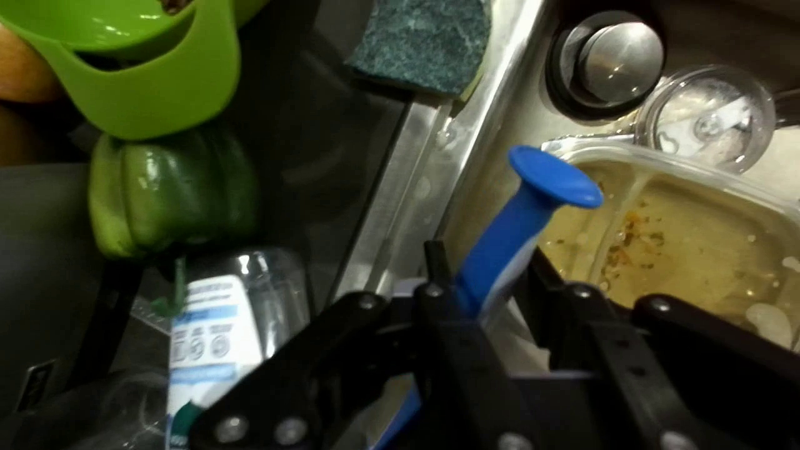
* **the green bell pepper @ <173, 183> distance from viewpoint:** 21.8 cm.
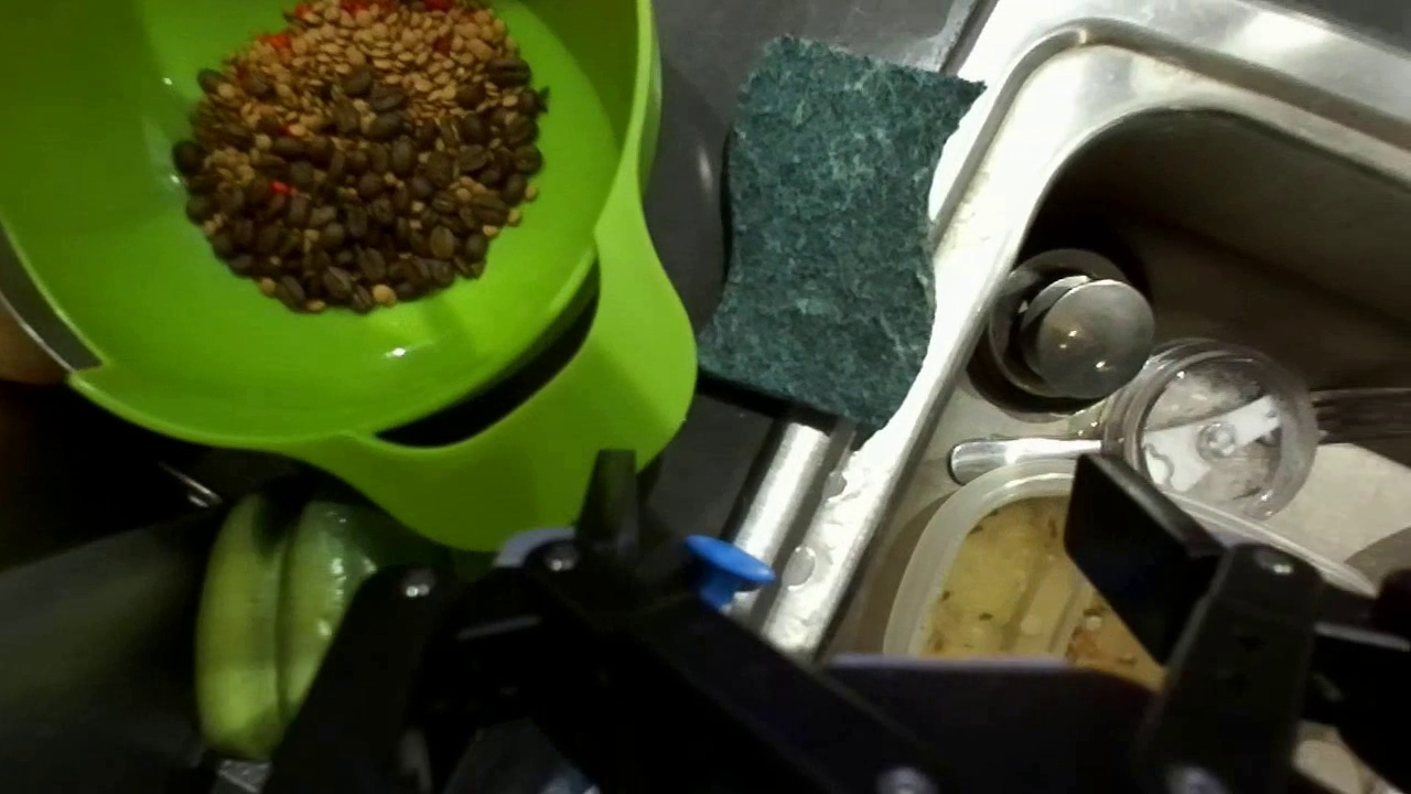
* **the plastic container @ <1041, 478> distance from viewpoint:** 33.6 cm.
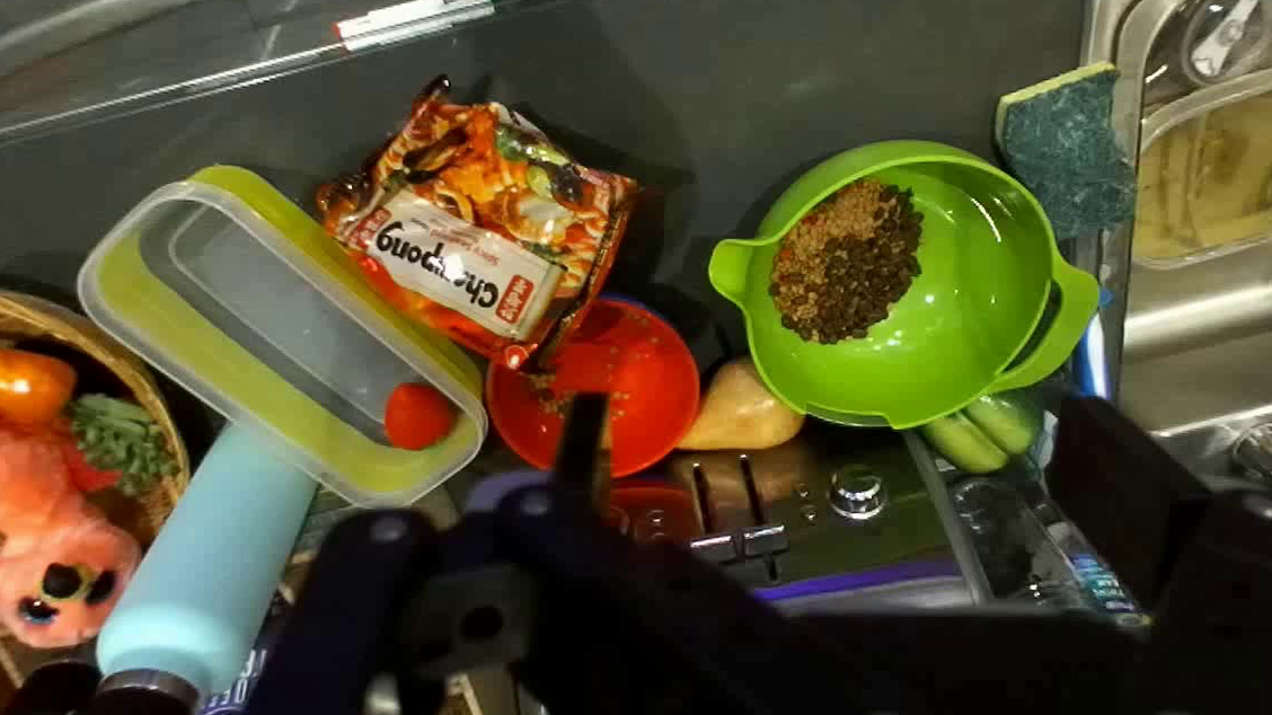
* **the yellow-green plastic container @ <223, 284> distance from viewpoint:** 53.1 cm.
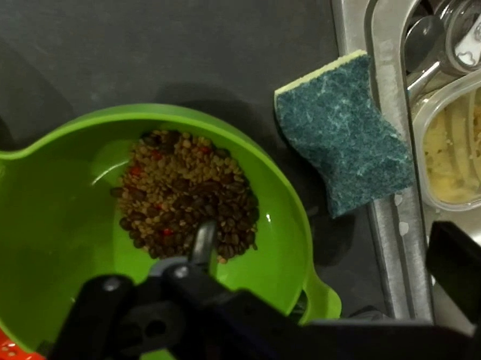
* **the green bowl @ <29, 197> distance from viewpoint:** 23.6 cm.
